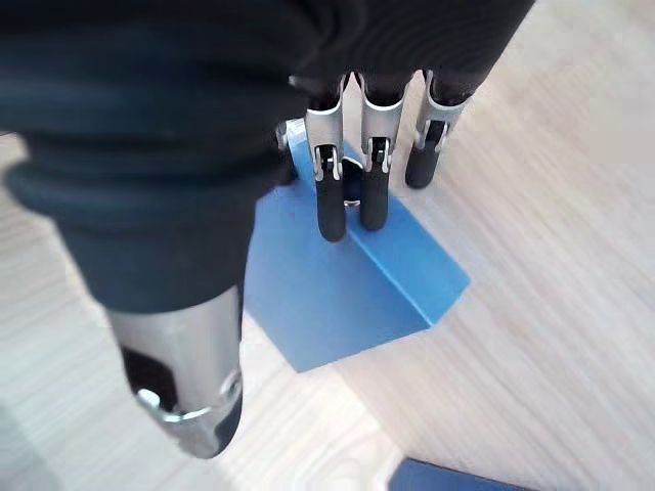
nearer the camera? the point at (x=144, y=463) or the point at (x=202, y=360) the point at (x=202, y=360)
Tell me how far into the scene the point at (x=176, y=411) sits, measured from the camera. (in millimetres) approx. 78 mm
For the log: distance between the point at (x=29, y=303) and the point at (x=176, y=411) in millimetres? approx. 338 mm
Less than 100 mm between the lens and the point at (x=362, y=250)? nope
What's the camera's distance to the point at (x=29, y=303) in millimetres? approx. 314 mm
Which has the lower depth value, the point at (x=388, y=137) or the point at (x=99, y=54)? the point at (x=99, y=54)
